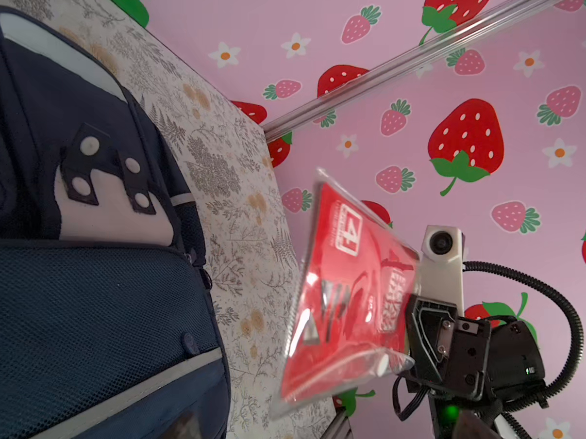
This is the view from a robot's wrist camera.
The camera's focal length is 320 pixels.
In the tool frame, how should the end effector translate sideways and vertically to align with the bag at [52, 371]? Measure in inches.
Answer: 5.9 in to the left; 2.1 in down
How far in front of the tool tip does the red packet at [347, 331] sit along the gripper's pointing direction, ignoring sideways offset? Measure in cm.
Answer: around 5.5 cm
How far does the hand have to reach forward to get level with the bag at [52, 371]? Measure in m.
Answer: around 0.071 m
